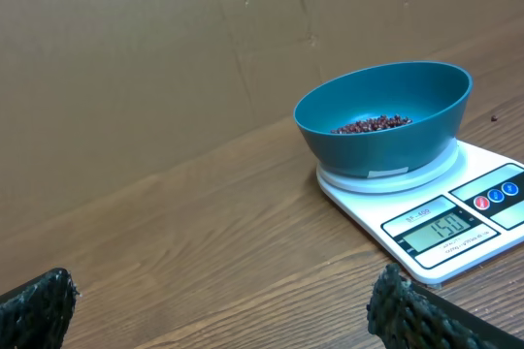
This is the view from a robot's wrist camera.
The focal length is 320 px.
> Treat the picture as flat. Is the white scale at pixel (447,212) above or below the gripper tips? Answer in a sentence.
The white scale at pixel (447,212) appears above the gripper tips in the picture.
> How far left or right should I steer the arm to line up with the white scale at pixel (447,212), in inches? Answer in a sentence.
Compared with the fingertips, the white scale at pixel (447,212) sits off to the side by 7.5 inches right.
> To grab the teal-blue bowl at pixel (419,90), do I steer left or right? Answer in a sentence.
In the photo, the teal-blue bowl at pixel (419,90) is found to the right of the gripper.
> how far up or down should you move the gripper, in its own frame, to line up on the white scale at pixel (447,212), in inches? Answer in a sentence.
The TCP, moving up or down in the gripper's frame to center on the white scale at pixel (447,212), needs to go 3.0 inches down.
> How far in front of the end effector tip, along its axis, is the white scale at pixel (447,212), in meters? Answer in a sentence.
Along the gripper's pointing direction, the white scale at pixel (447,212) lies ahead of the fingertips by 0.159 meters.
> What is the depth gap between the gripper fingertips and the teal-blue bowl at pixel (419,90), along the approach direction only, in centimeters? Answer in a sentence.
In the gripper's forward direction, the gap from the tips to the teal-blue bowl at pixel (419,90) measures 29.5 centimeters.
